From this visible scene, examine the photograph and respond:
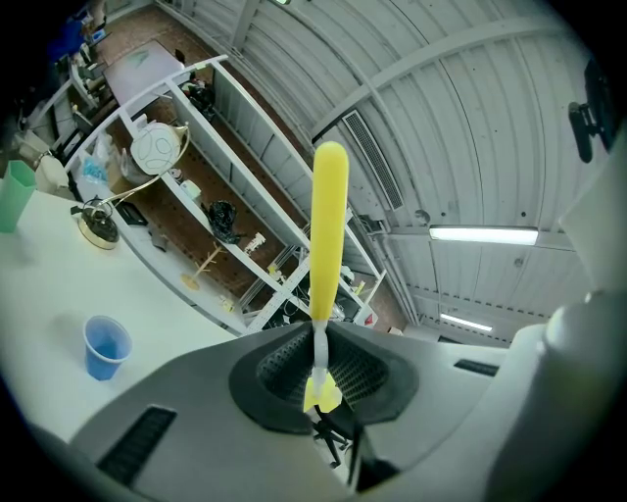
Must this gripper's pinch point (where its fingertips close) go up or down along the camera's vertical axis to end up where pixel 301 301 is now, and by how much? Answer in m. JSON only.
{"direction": "down", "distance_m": 0.403}

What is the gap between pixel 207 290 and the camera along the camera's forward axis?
1013 millimetres

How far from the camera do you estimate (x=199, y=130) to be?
2.560ft

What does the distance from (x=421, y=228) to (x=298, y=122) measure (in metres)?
2.307

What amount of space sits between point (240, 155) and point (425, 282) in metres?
4.049

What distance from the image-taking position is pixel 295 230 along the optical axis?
1148mm

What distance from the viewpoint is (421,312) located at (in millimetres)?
3769

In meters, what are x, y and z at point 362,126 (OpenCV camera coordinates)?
(0.507, -1.320, 1.282)

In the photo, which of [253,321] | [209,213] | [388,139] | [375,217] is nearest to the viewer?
[209,213]

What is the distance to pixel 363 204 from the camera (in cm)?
201.9

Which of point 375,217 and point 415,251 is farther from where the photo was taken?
point 415,251

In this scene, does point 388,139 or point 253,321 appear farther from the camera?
point 388,139

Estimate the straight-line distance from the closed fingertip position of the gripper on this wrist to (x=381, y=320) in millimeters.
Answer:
3800

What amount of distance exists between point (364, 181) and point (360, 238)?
3.554 ft

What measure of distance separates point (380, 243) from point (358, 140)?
63.23 inches

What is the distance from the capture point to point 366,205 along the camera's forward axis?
1992 millimetres

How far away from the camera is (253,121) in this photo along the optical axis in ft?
3.394

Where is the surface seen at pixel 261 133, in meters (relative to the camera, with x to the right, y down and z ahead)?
(-0.512, -1.088, 1.133)

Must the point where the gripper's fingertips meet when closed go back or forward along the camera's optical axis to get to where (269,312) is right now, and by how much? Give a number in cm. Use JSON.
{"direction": "forward", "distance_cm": 99.0}

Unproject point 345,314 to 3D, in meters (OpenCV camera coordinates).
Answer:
(0.381, 0.834, 1.798)

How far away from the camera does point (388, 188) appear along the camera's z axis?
1.630 metres

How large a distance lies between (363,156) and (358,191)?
495mm

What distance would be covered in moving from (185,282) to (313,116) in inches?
97.31

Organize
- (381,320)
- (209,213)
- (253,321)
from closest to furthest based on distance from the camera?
(209,213)
(253,321)
(381,320)

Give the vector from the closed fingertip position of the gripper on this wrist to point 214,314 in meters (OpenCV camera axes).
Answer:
(-0.708, 0.392, 0.745)

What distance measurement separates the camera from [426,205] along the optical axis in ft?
5.572

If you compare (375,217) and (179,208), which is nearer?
(179,208)
